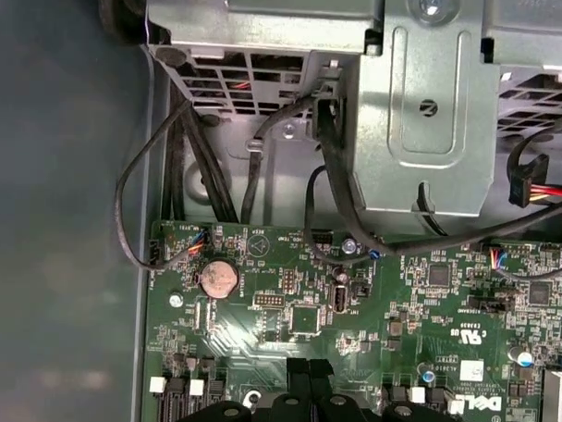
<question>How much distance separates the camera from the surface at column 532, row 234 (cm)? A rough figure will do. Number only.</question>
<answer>22</answer>
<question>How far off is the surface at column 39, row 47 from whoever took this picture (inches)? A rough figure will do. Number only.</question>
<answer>4</answer>
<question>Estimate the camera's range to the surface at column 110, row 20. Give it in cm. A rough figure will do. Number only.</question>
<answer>14</answer>
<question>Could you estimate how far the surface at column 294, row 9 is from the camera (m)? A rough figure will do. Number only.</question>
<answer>0.12</answer>
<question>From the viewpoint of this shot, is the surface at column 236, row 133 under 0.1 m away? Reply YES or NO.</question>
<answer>NO.</answer>
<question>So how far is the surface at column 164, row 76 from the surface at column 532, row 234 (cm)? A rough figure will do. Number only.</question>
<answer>23</answer>
